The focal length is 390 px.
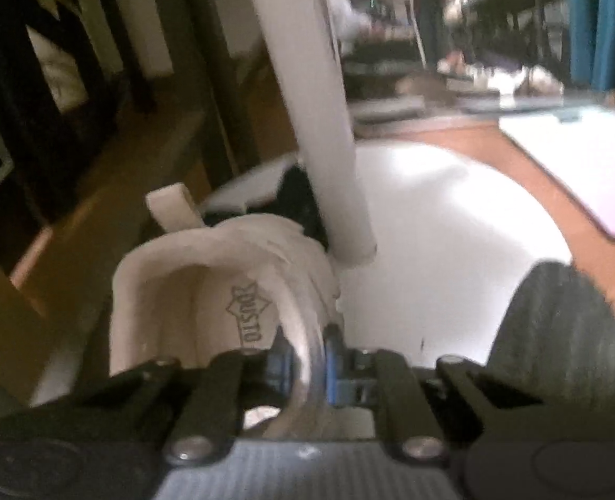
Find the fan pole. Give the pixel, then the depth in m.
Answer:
[319,118], 0.229 m

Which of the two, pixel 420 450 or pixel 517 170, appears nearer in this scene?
pixel 420 450

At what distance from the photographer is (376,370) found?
0.098 m

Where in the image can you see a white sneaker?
(208, 282)

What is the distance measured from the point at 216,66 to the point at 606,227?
44.6 cm

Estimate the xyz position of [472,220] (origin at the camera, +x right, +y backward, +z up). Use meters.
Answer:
(0.150, -0.333, 0.026)

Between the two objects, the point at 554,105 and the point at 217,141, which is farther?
the point at 554,105

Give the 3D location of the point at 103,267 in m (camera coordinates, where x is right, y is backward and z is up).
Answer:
(-0.129, -0.223, -0.011)

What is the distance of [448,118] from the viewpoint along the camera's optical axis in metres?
0.530

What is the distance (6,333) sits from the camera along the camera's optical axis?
0.184 meters

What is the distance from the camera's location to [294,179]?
1.127 feet

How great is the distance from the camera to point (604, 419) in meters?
0.056

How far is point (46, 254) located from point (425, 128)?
0.566m

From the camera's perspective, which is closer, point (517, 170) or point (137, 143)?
point (517, 170)

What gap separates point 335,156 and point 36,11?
2.313 feet

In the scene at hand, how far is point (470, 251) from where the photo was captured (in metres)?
0.304

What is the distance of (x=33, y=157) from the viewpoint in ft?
1.625

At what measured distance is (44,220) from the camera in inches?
20.09

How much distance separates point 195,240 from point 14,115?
0.575 m
